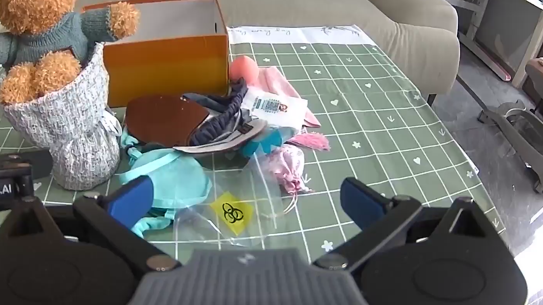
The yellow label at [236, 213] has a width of 4.4 cm.
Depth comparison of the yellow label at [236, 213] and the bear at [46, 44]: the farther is the yellow label.
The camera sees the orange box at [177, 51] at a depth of 40.3 cm.
